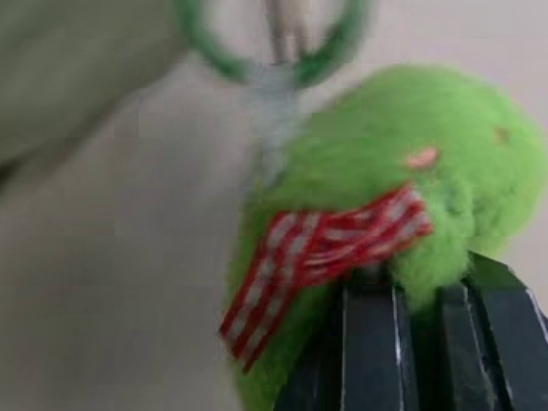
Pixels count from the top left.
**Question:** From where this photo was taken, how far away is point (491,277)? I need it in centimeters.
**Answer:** 7.7 cm

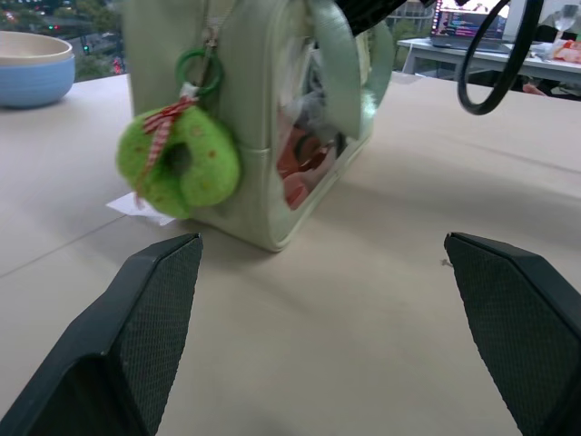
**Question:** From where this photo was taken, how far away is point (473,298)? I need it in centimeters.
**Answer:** 8.9 cm

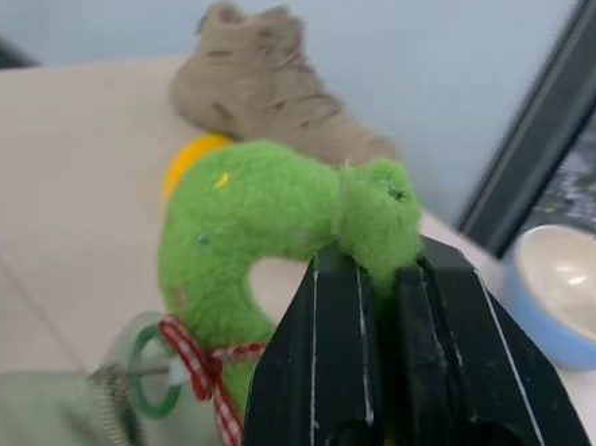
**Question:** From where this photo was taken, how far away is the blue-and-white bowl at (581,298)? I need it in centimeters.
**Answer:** 45.5 cm

